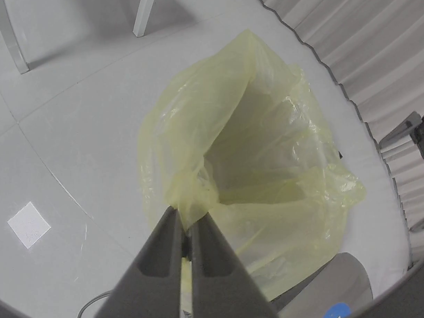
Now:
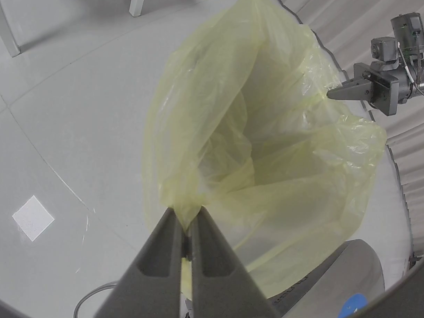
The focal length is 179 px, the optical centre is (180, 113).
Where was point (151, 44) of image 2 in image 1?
[153, 64]
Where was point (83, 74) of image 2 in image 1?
[89, 93]
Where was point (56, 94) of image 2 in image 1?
[63, 112]
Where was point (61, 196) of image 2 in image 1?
[68, 208]
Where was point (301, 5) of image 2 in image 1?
[299, 20]
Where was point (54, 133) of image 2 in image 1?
[62, 150]
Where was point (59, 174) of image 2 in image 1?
[66, 188]
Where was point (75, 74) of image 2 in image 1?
[82, 94]
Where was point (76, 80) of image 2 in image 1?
[83, 100]
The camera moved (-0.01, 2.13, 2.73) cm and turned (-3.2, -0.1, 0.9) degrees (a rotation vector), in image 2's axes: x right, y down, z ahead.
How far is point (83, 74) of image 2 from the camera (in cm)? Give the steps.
Same point in image 1: (89, 93)
Lens distortion: too large to triangulate
Depth ≈ 35.2 cm
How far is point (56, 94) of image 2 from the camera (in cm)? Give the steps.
Same point in image 1: (63, 112)
Lens distortion: too large to triangulate
Depth ≈ 31.4 cm
